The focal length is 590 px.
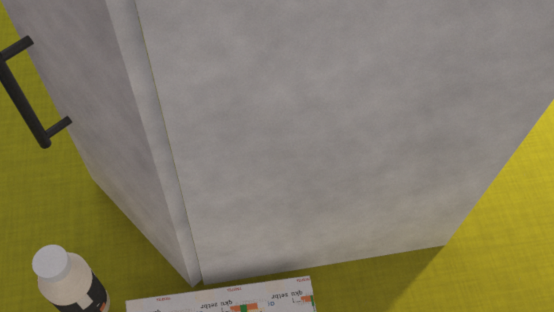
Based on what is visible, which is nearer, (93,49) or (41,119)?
(93,49)

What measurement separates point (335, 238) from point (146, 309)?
19.9cm

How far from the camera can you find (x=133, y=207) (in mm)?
584

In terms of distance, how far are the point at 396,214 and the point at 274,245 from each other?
11.9 centimetres

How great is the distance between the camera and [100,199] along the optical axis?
0.673m

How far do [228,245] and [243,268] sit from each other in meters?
0.072

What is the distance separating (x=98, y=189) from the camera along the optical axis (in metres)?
0.679

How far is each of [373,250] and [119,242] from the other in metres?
0.279

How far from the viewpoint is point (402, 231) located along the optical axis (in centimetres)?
59.6

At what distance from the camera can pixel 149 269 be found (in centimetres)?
63.3

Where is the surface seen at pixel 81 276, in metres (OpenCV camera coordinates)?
(-0.177, 0.109, 0.524)

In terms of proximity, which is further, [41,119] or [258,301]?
[41,119]

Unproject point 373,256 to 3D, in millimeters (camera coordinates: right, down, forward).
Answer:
(105, 110, 646)

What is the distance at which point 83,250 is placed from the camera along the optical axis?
64.1 cm

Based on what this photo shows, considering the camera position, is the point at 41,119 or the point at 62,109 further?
the point at 41,119

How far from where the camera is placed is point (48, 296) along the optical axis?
1.704 feet

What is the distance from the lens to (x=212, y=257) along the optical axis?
56.2 centimetres
